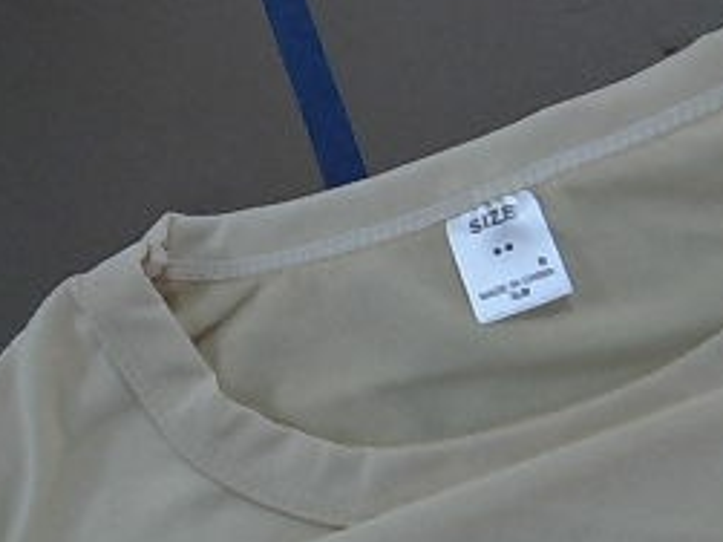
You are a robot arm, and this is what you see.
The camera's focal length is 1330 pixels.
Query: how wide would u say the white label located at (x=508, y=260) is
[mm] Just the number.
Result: 21
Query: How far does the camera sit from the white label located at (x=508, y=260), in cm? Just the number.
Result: 28.8
